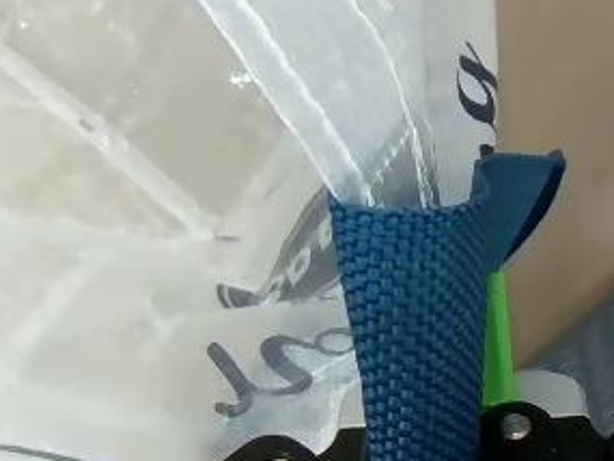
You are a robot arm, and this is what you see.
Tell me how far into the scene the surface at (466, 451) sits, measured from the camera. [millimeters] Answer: 89 mm
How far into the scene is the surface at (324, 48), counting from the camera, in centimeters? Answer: 8.0 cm
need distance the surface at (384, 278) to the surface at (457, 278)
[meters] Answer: 0.008 m
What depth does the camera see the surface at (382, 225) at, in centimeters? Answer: 7.7 cm
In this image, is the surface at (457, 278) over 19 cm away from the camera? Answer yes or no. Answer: No
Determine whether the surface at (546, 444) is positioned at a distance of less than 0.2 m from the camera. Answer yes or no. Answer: Yes
